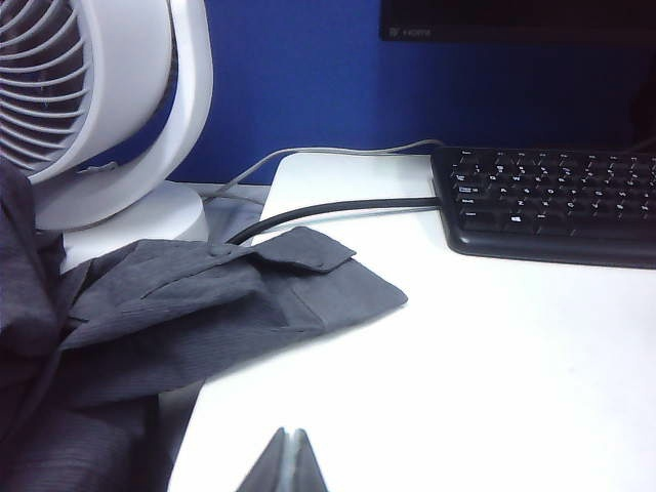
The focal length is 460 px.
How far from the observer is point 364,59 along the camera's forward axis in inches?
18.81

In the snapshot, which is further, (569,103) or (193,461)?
(569,103)

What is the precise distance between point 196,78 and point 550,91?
0.363 meters

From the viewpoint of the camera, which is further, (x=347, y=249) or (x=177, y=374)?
(x=347, y=249)

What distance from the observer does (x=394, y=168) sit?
481mm

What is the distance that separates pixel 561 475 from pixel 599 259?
180mm

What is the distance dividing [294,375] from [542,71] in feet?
1.366

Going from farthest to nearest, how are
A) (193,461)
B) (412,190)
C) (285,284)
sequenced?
(412,190) → (285,284) → (193,461)

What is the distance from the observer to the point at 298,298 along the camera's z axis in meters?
0.271

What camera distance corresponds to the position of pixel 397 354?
0.817ft

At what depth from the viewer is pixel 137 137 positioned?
1.728 feet

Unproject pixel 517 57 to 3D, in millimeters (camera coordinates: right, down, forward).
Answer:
(182, -191, 472)

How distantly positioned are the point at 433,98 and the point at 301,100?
0.463ft

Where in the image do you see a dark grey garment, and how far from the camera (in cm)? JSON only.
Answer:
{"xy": [205, 308], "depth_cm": 21.8}

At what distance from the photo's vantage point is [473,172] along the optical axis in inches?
15.45

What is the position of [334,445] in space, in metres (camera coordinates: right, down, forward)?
(-0.001, 0.086, 0.202)

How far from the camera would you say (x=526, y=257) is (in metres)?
0.326

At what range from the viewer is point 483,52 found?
0.470 meters
